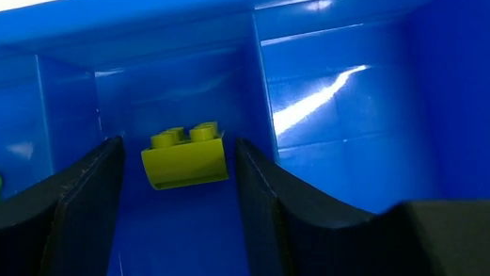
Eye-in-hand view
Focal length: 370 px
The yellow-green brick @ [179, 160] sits 0.009m from the gripper's fingertips.
